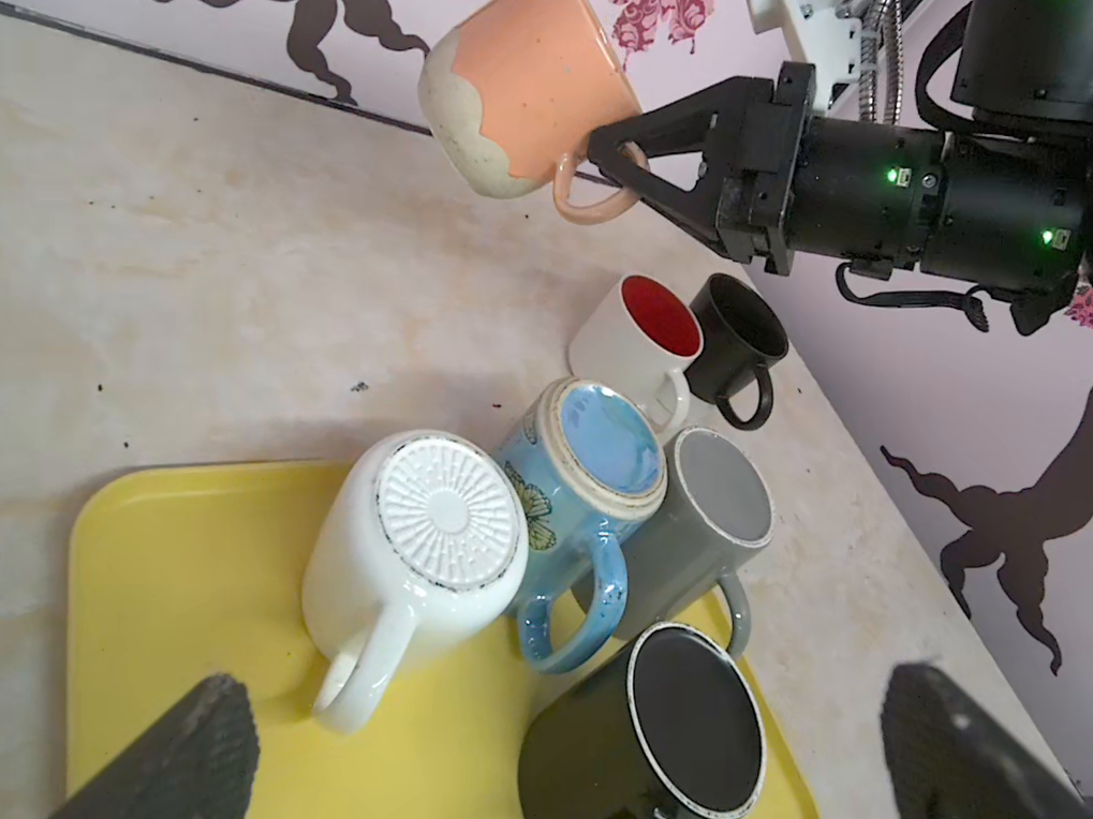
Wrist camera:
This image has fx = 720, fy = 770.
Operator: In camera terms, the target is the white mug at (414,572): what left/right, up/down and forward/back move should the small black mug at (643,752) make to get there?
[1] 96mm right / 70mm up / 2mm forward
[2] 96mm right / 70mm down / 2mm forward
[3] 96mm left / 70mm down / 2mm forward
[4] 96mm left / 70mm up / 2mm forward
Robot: [4]
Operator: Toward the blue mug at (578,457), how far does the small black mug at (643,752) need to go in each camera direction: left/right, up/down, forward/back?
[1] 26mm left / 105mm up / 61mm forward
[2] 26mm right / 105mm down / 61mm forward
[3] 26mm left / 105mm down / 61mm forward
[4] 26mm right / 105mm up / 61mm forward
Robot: [1]
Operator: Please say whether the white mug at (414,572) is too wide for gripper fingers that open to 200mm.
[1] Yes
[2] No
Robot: [2]
